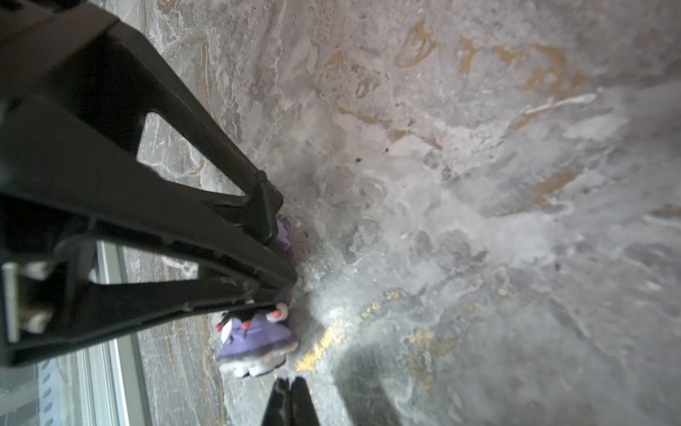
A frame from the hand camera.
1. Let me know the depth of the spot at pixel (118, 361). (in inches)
6.6 in
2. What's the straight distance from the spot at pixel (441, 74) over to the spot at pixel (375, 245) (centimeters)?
6.0 cm
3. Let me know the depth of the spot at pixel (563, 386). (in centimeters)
8.5 cm
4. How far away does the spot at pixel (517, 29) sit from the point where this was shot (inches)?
4.1 in
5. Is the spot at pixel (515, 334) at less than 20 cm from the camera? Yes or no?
Yes
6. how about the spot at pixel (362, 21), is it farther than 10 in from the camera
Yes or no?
No
